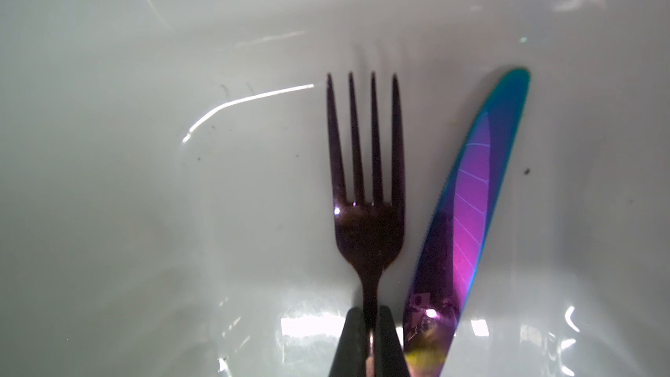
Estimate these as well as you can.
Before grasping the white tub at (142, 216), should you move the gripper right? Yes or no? No.
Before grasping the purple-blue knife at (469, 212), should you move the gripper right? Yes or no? Yes.
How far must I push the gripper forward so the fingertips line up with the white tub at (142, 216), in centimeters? Approx. 1.7 cm.
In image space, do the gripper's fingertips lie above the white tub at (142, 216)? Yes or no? No.
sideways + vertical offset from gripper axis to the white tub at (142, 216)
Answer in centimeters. Left by 8.0 cm, then up by 3.3 cm.
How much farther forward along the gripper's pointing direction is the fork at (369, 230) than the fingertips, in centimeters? Approx. 0.9 cm.
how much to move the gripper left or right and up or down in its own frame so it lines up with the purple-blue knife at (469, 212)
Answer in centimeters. Right by 3.2 cm, then up by 4.1 cm.
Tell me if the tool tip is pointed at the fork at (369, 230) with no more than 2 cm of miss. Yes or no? No.
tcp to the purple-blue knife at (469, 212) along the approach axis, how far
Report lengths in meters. Approx. 0.007 m.
